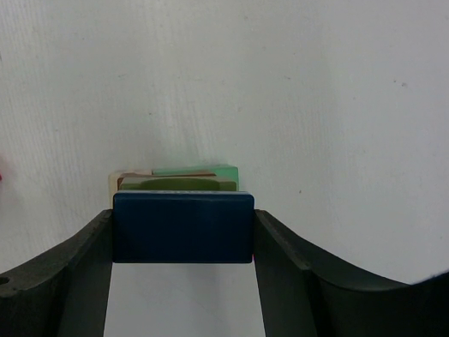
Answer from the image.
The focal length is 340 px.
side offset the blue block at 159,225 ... 0.4 inches left.
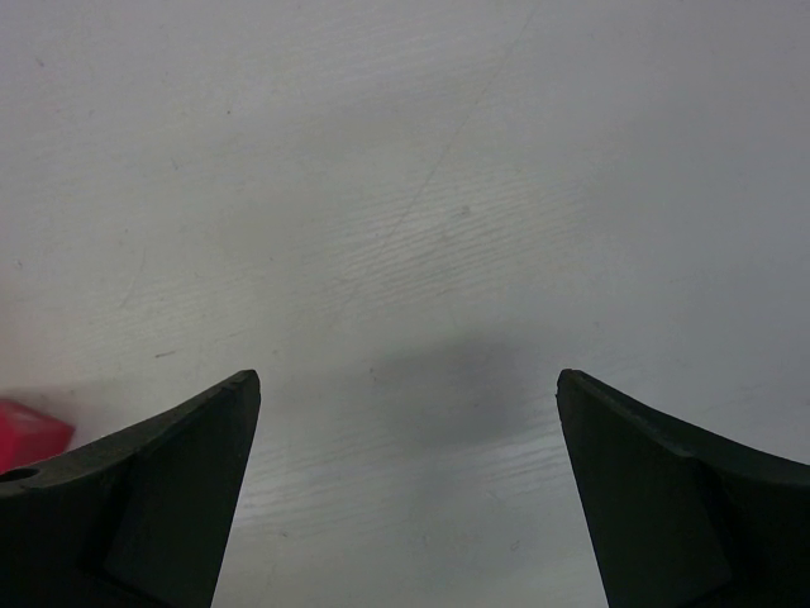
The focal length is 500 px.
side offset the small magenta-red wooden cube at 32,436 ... 6.3 inches left.
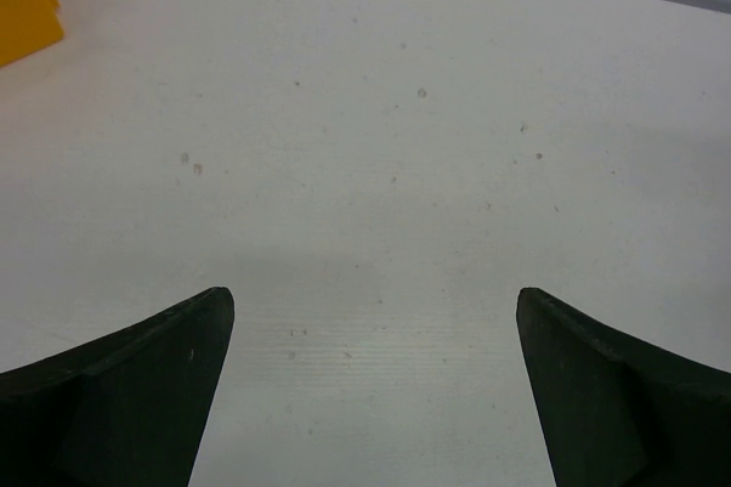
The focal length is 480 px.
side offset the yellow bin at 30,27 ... 8.7 inches left.
